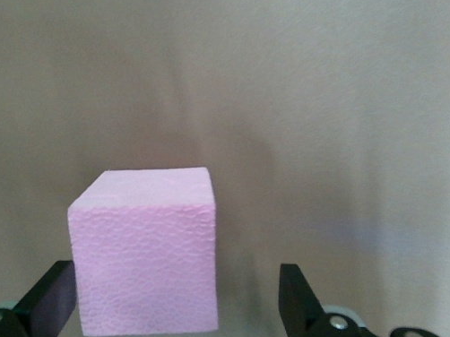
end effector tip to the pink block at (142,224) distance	0.042 metres
